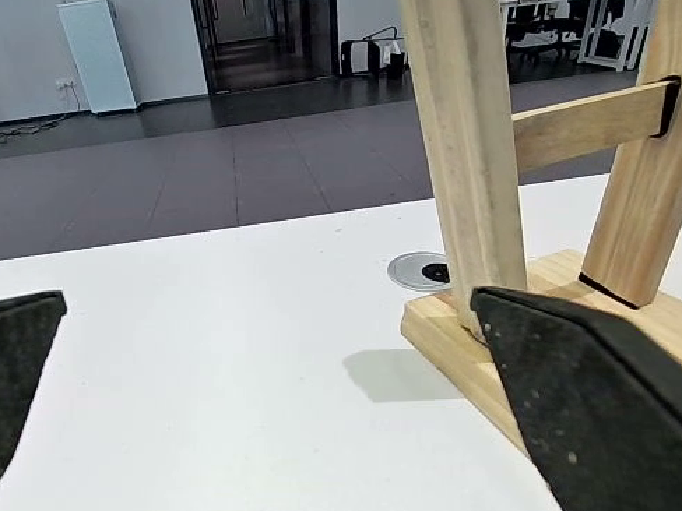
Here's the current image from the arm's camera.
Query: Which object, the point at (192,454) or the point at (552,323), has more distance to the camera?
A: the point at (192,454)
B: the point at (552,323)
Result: A
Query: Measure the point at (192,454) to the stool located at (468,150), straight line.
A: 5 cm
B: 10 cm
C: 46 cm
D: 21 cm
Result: D
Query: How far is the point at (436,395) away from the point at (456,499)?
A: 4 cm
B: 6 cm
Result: B
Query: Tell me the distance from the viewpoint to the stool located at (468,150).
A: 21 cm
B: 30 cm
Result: A
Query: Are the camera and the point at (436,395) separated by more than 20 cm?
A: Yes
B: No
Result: A
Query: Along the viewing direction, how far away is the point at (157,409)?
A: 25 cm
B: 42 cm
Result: A
